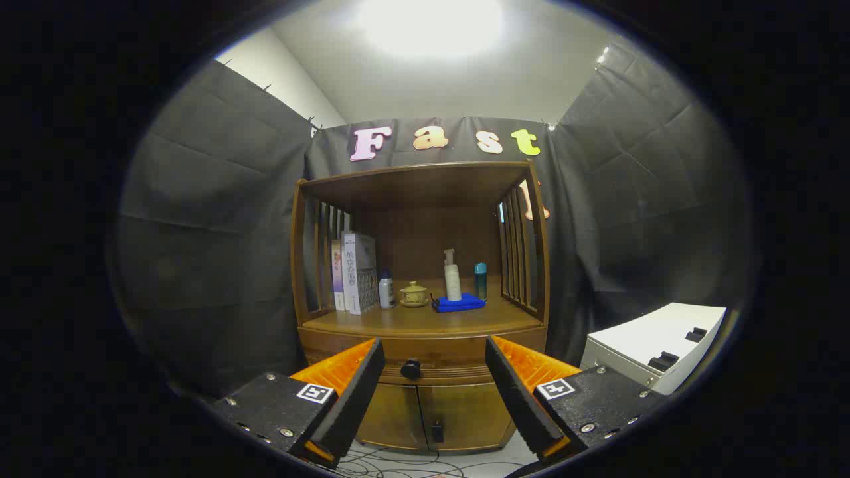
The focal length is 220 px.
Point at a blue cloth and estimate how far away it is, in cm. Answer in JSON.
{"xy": [470, 303], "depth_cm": 58.4}
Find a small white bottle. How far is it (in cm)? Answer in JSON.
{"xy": [385, 284], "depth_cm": 62.5}
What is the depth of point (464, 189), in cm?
57.8
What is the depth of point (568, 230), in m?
1.134
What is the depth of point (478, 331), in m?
0.397
